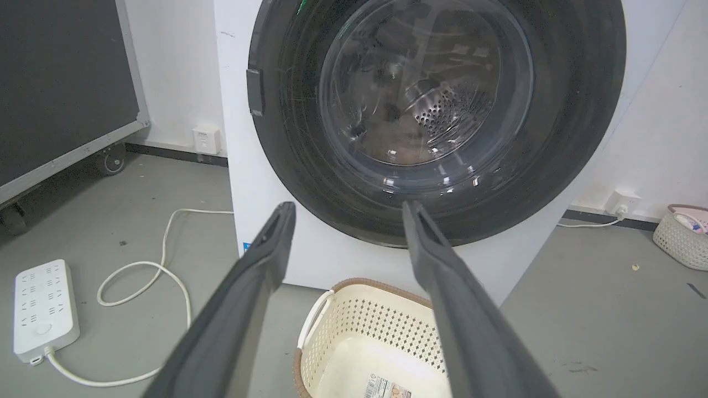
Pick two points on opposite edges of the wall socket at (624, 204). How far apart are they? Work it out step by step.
Real span ≈ 11.0 cm
Edges: (610, 196), (634, 210)
Span in the image = √((634 - 610)² + (210 - 196)²) = 28 px
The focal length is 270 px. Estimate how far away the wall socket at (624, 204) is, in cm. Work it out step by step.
Depth = focal length × real span / span in the image = 270 × 11.0 / 28 = 106.1 cm
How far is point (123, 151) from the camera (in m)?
1.032
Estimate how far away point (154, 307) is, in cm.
59.3
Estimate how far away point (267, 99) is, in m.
0.390
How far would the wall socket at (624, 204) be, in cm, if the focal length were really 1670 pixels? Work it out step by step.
Depth = focal length × real span / span in the image = 1670 × 11.0 / 28 = 656.1 cm
